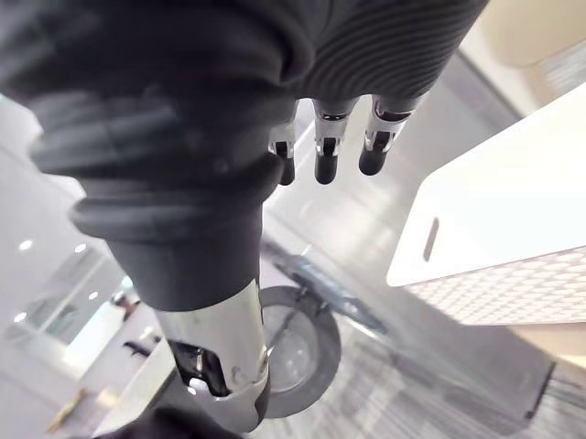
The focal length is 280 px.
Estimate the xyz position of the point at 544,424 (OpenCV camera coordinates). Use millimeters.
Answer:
(596, 454, 618)

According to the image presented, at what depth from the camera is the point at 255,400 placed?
0.284 feet

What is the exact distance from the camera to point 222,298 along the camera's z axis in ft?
0.207

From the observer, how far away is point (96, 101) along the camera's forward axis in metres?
0.036

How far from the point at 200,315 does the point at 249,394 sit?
0.124 feet

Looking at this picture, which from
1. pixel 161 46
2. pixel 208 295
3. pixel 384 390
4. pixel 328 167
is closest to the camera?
pixel 161 46

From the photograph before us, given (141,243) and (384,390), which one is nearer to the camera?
(141,243)

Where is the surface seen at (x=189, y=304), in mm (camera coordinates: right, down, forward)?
(-22, 17, 62)

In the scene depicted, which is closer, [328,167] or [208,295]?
[208,295]

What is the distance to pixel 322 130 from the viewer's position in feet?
0.417

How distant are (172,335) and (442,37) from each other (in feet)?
0.294

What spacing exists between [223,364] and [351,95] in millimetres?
76

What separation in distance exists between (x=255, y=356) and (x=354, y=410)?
3.663 ft

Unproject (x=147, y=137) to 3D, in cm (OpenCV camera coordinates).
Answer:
(-1.9, -1.3, 3.8)

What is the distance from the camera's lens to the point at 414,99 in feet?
0.324

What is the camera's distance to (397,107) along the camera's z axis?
0.325 ft

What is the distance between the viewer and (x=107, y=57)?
31 mm

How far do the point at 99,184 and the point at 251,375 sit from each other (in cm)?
6.6

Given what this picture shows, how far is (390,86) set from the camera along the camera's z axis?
6.6cm

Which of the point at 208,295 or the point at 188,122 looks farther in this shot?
the point at 208,295

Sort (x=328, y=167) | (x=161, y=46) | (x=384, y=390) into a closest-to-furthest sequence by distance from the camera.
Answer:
(x=161, y=46) < (x=328, y=167) < (x=384, y=390)

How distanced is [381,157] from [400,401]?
0.962 m

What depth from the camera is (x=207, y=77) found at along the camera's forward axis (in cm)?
3.5
